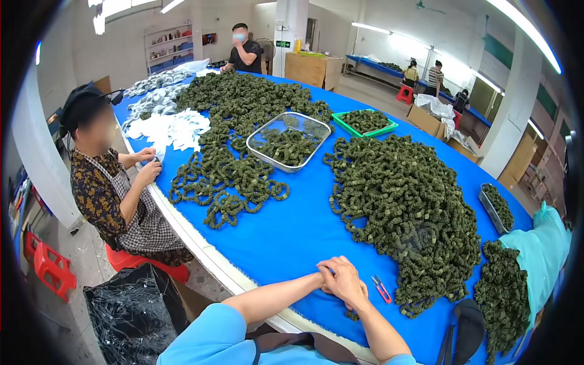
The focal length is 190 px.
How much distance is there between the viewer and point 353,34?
6.733m

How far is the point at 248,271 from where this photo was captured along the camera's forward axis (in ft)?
1.461

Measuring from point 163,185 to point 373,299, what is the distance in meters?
0.857

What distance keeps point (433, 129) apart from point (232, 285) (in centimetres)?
309.8

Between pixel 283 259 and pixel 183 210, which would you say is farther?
pixel 183 210

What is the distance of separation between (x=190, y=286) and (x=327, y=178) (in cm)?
114.0

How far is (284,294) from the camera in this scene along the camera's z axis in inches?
14.45

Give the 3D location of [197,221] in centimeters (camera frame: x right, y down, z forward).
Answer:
(-31.0, 14.0, 53.6)

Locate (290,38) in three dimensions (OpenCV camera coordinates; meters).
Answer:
(-0.059, -2.776, 2.948)

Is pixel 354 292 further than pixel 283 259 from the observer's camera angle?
No

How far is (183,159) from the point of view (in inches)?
30.65

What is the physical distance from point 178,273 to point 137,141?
0.857 m

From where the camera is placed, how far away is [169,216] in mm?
531

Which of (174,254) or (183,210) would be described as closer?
(183,210)

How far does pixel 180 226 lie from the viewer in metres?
0.514

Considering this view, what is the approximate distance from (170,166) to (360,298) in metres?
0.877

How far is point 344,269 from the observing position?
1.201ft

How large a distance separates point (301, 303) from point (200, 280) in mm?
1024

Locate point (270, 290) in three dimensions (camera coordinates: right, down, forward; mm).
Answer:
(-51, 253, 367)

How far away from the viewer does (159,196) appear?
1.931 feet

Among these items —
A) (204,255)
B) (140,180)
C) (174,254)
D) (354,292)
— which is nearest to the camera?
(354,292)

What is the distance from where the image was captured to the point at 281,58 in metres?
3.229

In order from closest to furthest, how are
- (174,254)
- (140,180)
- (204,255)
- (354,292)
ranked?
(354,292)
(204,255)
(140,180)
(174,254)
